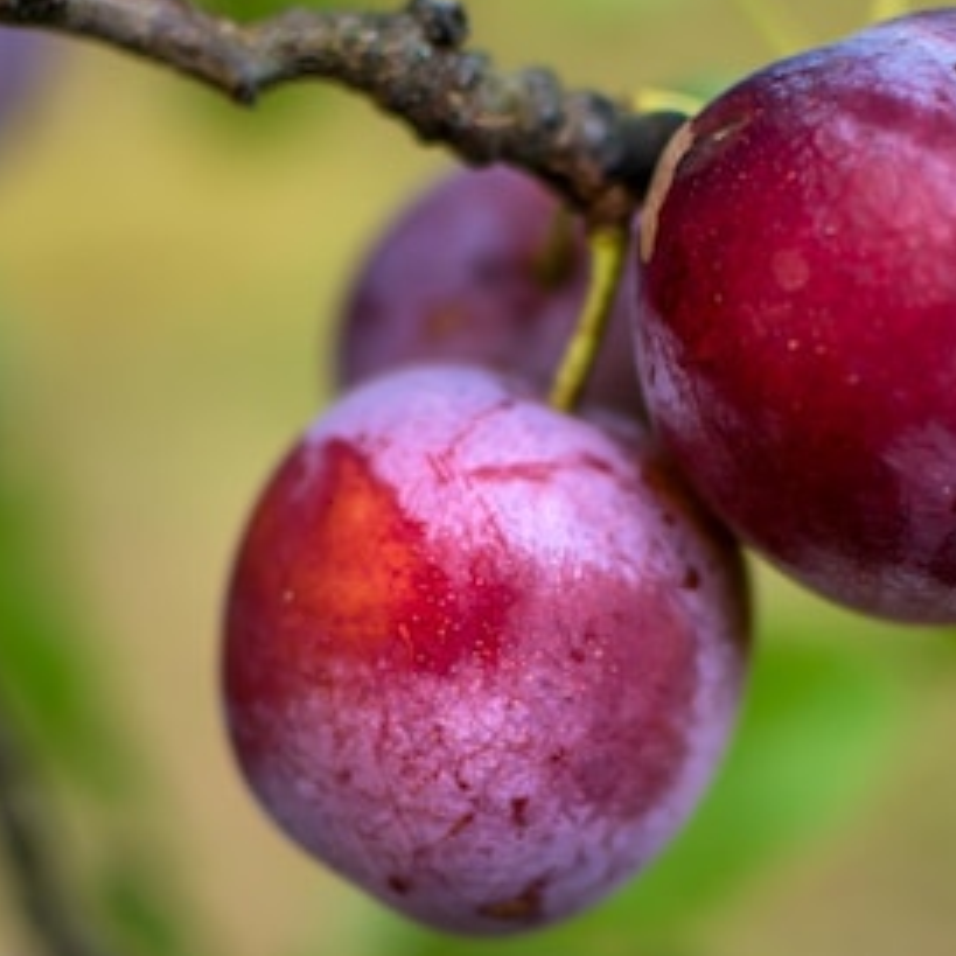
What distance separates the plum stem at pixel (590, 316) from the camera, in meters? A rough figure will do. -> ~0.27 m
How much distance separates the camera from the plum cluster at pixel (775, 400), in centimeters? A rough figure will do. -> ~25 cm
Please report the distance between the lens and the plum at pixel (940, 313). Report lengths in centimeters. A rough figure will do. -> ~25 cm
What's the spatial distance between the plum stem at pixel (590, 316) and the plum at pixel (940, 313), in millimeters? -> ~37 mm
